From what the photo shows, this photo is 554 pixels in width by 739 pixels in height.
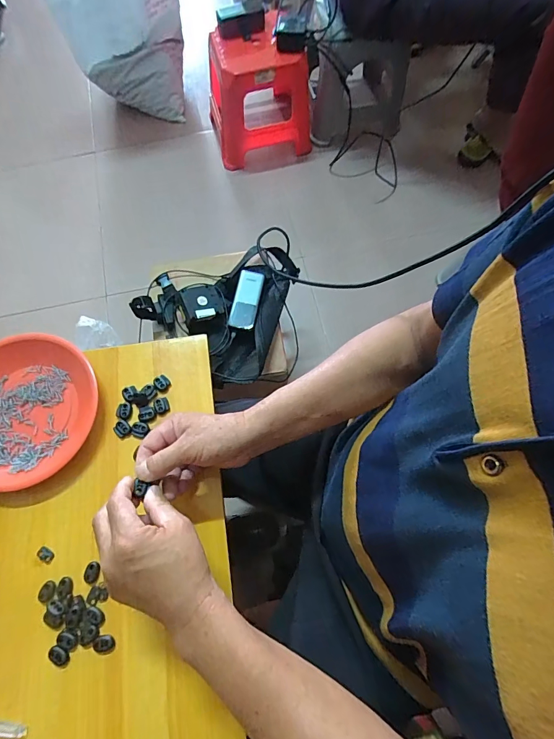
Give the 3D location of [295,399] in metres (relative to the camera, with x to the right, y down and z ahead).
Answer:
(0.018, 0.033, 0.408)

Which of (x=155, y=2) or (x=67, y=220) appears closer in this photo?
(x=155, y=2)

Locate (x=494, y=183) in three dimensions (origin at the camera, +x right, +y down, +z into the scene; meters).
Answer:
(0.716, -0.614, 1.344)

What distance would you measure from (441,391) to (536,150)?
2.110ft

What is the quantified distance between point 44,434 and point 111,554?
9.28 inches

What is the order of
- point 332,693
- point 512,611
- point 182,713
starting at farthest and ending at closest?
point 182,713 > point 332,693 > point 512,611

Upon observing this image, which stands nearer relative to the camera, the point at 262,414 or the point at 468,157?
the point at 262,414

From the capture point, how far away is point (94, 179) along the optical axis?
1.47 m

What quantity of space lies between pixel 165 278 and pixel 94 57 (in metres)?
0.97

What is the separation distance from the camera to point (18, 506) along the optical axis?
431 mm

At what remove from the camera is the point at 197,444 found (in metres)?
0.37

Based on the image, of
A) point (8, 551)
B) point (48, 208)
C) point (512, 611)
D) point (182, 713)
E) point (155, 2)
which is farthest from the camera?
point (48, 208)

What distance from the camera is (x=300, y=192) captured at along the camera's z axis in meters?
1.38

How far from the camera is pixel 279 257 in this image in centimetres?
89.5

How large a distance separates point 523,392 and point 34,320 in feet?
4.14

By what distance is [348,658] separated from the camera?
0.43 m

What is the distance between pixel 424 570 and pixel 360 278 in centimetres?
118.5

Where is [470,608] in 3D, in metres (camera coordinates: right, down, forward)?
(0.105, 0.131, 0.210)

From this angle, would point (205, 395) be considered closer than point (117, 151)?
Yes

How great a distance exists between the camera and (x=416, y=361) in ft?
1.38

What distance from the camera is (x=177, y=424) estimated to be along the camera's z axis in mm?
397

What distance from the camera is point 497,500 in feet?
0.69

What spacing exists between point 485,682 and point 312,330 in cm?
92.0
